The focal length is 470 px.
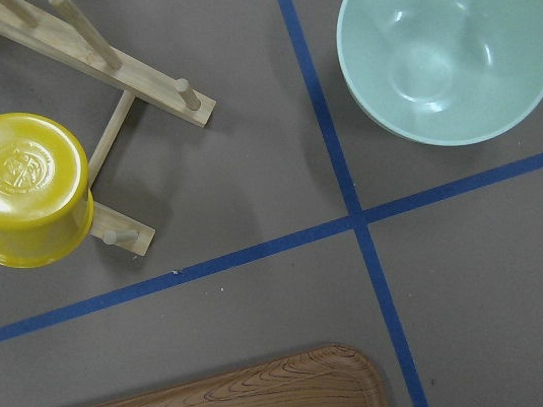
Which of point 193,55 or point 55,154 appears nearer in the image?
point 55,154

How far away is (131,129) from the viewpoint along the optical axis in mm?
344

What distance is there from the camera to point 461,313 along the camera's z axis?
33.3cm

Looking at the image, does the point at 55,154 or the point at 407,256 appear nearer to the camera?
the point at 55,154

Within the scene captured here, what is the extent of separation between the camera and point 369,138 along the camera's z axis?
13.36 inches

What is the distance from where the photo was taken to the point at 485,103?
1.021 feet

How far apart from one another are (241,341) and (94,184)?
0.511ft

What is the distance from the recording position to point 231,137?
342 millimetres

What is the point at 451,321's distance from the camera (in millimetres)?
333

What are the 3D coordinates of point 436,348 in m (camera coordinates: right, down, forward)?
(0.115, 0.101, 0.333)

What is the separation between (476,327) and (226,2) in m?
0.29

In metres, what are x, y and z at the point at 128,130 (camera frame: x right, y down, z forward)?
(-0.105, -0.054, 0.344)

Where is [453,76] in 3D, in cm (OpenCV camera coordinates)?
(12.6, -8.8, 32.8)

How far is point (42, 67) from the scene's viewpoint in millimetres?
347

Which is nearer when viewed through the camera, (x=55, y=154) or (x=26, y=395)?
(x=55, y=154)

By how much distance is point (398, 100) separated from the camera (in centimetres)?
33.0

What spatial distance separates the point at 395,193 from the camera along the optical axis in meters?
0.34

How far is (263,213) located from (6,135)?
170 millimetres

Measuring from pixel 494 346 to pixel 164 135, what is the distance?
0.911ft

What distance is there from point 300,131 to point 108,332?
20.1 centimetres

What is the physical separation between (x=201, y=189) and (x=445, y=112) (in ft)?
0.59
